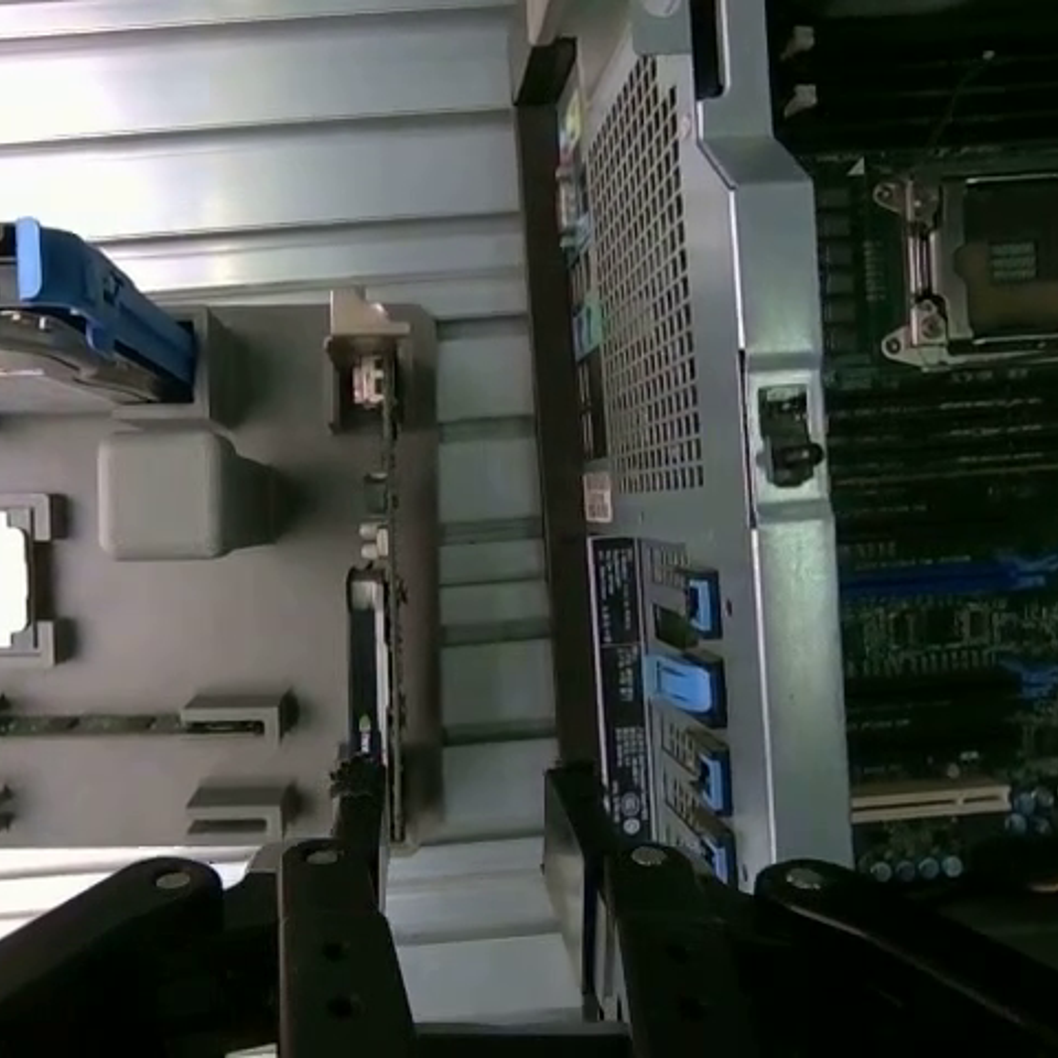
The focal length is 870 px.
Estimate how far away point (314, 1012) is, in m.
0.075
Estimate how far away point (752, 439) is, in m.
0.172
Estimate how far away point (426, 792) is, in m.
0.342
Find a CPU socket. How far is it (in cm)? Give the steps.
Position in the image: (1017, 252)
Endpoints: (998, 169), (1009, 358)
Size in the image = √((1009 − 998)² + (358 − 169)²) = 189 px
Actual size ≈ 7.0 cm
Depth = focal length × actual size / size in the image = 870 × 7.0 / 189 = 32.2 cm
